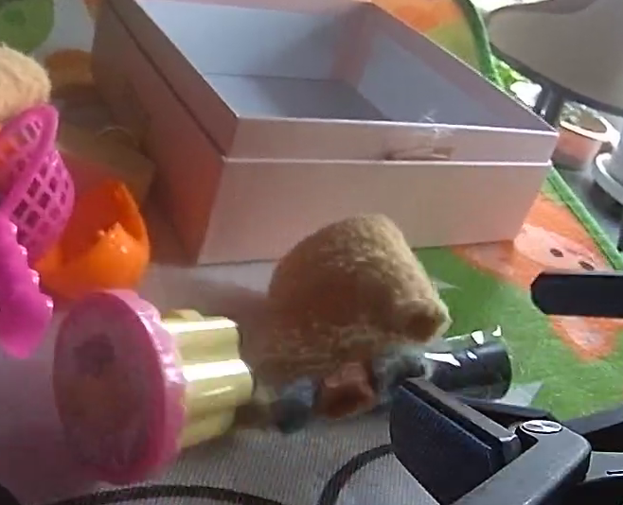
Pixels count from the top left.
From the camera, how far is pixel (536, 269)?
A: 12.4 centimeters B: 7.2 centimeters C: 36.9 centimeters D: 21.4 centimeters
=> C: 36.9 centimeters
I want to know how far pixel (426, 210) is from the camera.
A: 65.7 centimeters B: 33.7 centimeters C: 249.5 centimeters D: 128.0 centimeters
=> B: 33.7 centimeters
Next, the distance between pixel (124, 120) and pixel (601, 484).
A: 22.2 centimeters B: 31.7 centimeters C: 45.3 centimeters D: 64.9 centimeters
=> B: 31.7 centimeters
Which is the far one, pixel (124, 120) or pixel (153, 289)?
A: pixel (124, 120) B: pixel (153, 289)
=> A: pixel (124, 120)
